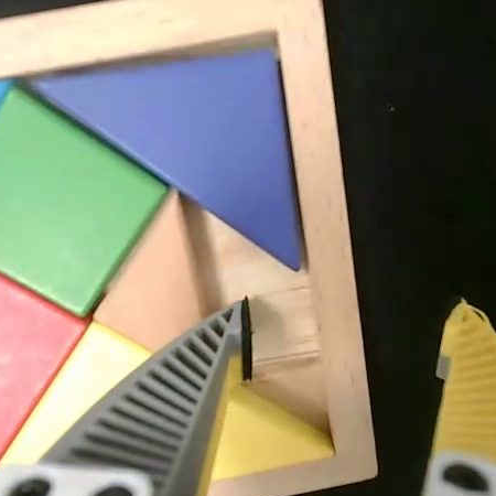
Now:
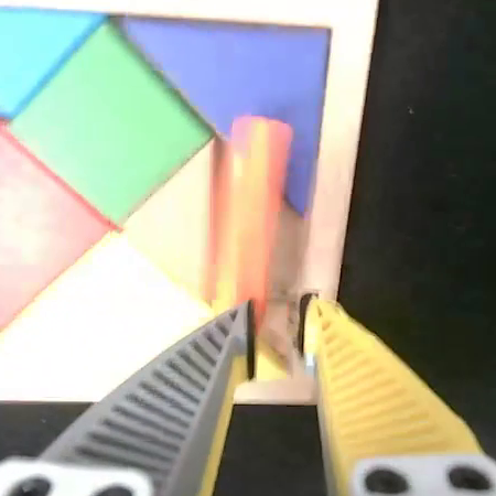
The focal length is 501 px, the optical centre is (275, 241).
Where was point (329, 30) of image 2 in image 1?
[274, 37]
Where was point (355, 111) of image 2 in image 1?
[326, 120]
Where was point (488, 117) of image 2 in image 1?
[478, 91]
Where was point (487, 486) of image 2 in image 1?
on the gripper
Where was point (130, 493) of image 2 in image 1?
on the gripper
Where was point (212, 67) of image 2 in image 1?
[152, 108]
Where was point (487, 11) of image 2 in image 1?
out of view
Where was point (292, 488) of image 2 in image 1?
out of view
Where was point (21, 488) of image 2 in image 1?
on the gripper
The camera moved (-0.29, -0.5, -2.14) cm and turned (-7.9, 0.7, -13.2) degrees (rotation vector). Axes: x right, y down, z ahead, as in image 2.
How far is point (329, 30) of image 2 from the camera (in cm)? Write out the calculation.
Same point in image 1: (274, 37)
Lens distortion: small
Without the rotation = (274, 37) rotated by (7.9, -0.7, 13.2) degrees = (326, -43)
Shift in y = -43 − 30 = -73 px
Pixels from centre = -43 − 241 = -284 px
Depth = (focal length × move down − pixels from centre × move ahead) ÷ shift = (501 × (-0.5) − (-284) × (-2.14)) ÷ (-73) = (-250.5 − 607.76) ÷ (-73) = -858.26 ÷ (-73) = 11.8 cm
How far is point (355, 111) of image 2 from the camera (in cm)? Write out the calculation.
Same point in image 1: (326, 120)
Lens distortion: small
Without the rotation = (326, 120) rotated by (7.9, -0.7, 13.2) degrees = (357, 60)
Shift in y = 60 − 111 = -51 px
Pixels from centre = 60 − 241 = -181 px
Depth = (focal length × move down − pixels from centre × move ahead) ÷ shift = (501 × (-0.5) − (-181) × (-2.14)) ÷ (-51) = (-250.5 − 387.34) ÷ (-51) = -637.84 ÷ (-51) = 12.5 cm
